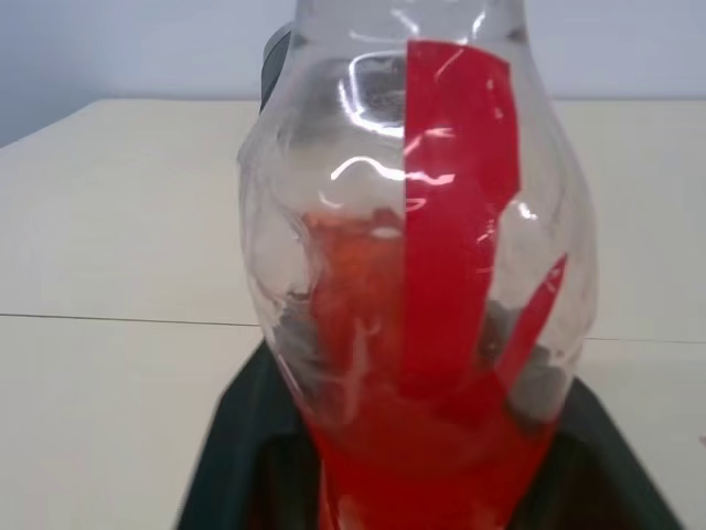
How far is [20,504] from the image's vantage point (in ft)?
0.466

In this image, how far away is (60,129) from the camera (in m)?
0.479

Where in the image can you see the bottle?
[408, 277]

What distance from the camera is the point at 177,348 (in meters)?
0.200

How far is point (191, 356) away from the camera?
196 mm

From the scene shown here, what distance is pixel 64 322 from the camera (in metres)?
0.218
